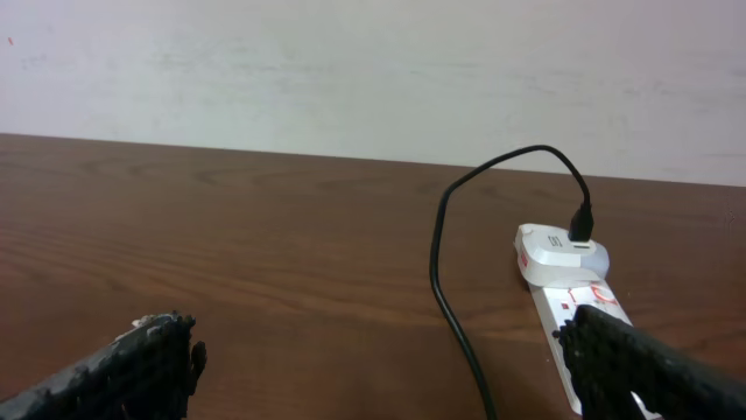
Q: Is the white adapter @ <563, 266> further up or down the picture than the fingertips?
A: Up
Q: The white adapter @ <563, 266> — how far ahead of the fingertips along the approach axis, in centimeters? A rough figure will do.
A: Around 20 cm
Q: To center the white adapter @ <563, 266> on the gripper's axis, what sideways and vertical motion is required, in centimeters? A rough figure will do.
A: Right 17 cm / down 11 cm
